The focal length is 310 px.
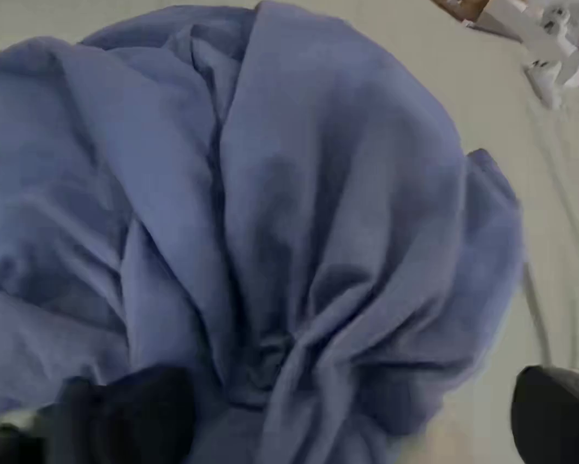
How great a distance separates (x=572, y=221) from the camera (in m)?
0.214

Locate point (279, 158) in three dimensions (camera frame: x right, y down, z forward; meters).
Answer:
(-0.004, -0.028, 0.117)

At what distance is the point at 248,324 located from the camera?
0.114 meters

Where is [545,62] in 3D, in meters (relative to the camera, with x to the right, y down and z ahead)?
(0.427, -0.302, 0.355)

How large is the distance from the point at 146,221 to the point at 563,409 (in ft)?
0.457

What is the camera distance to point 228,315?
111 mm

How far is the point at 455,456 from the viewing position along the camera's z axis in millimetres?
111

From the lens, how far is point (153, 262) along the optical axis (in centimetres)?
11.1

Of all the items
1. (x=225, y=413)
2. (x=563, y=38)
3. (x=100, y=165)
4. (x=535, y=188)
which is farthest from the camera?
(x=563, y=38)

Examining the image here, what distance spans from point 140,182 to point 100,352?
0.230ft

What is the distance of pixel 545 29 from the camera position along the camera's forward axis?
1.394 ft

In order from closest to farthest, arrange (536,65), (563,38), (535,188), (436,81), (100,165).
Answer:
(100,165) < (535,188) < (436,81) < (536,65) < (563,38)

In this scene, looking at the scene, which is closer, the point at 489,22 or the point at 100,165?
the point at 100,165

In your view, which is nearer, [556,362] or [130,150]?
[130,150]

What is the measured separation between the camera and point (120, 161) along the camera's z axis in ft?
0.360

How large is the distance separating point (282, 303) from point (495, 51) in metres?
0.516

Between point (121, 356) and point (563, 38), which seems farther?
point (563, 38)

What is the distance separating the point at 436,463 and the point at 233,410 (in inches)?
3.89

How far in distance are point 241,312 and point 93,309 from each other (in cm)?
6.6

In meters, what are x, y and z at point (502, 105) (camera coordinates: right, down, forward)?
(0.231, -0.144, 0.270)

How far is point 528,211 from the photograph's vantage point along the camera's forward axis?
0.651ft

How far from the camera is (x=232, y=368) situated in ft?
0.356

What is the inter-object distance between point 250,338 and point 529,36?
80.1 cm
